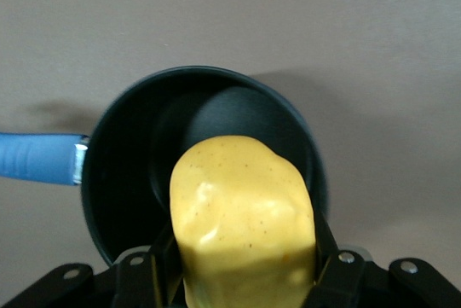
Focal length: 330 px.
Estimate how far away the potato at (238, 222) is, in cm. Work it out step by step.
Physical span ~ 5.5 cm
Endpoints: (171, 222), (314, 222)
Span in the image = 314 - 171 = 143 px
Depth = focal length * physical span / span in the image = 330 * 5.5 / 143 = 12.7 cm
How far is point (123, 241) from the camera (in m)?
0.249
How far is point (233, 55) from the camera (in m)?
0.292
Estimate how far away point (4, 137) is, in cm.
22.8
